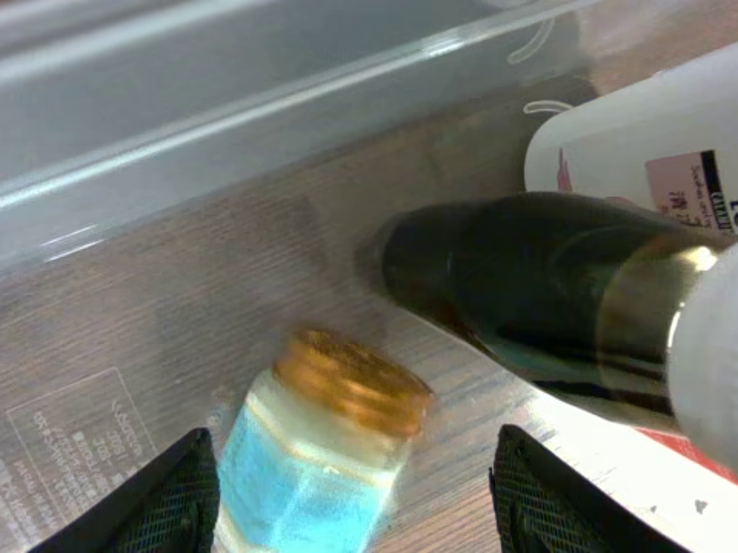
Q: If a push sent the small jar seen at (329, 423) sliding toward the white plastic bottle seen at (715, 145), which direction would it head from the camera's viewpoint, right or left?
A: right
Q: Which sits closer to the frame's right border: the white plastic bottle seen at (715, 145) or the small jar seen at (329, 423)?
A: the white plastic bottle
